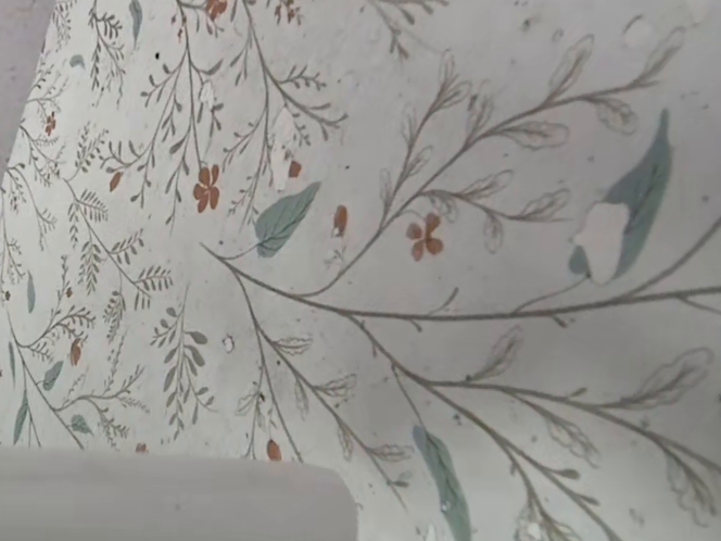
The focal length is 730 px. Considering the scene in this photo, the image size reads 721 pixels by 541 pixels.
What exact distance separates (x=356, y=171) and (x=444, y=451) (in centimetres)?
8.3

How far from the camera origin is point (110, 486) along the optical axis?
0.329ft

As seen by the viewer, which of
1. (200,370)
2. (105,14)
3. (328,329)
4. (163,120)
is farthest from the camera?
(105,14)

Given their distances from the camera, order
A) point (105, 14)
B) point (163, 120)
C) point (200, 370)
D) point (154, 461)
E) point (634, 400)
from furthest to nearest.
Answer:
point (105, 14) > point (163, 120) > point (200, 370) > point (634, 400) > point (154, 461)

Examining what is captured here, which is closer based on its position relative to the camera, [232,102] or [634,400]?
[634,400]

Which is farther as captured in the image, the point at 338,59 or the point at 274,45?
the point at 274,45

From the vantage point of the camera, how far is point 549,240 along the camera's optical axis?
18.1 centimetres

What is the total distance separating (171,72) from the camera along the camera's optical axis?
0.314 meters

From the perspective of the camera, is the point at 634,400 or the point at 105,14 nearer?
the point at 634,400

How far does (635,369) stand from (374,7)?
0.425 ft

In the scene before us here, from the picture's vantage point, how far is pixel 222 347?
256 mm

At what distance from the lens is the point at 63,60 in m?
0.405

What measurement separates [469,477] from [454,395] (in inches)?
0.74

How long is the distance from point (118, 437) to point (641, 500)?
0.208 metres

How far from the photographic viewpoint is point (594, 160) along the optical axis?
17.8 centimetres

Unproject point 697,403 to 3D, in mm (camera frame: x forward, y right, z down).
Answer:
(155, 61, 24)

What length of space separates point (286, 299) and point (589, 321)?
9.8cm

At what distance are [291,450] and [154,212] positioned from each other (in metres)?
0.129

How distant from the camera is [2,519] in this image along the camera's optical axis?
0.085 meters

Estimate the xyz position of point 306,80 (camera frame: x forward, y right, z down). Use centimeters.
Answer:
(25.1, -2.0, -6.0)

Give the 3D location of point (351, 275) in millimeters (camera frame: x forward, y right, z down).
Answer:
(220, -5, 2)

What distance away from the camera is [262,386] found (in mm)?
238

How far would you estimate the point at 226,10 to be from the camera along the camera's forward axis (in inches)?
11.46
